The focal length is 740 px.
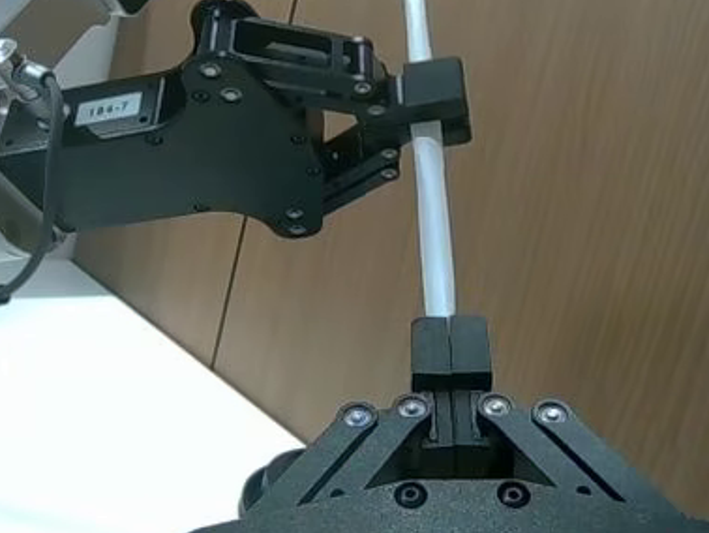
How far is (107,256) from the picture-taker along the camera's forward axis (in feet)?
3.706

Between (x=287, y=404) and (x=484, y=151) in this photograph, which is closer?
(x=484, y=151)

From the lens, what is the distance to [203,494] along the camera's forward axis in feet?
1.911

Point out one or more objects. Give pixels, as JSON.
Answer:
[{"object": "straw", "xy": [439, 216]}]

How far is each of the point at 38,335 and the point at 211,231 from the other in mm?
220

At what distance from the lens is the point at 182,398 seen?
0.752m

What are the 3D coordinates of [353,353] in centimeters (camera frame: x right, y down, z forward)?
(0.0, 7.7, 66.1)

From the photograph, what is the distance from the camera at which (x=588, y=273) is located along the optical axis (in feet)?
1.536

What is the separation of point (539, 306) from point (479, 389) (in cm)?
34.4

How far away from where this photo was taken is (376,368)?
0.636 meters

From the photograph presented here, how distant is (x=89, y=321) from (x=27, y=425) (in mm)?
295

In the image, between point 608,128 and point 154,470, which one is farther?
point 154,470

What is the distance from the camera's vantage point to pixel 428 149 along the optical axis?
229 mm

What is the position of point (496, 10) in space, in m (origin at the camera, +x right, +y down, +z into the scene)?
(0.112, -0.202, 0.565)

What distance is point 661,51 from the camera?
17.39 inches

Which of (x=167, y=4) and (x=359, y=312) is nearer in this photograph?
(x=359, y=312)

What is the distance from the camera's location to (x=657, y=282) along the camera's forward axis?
1.413 feet

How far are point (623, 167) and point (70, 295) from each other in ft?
2.542
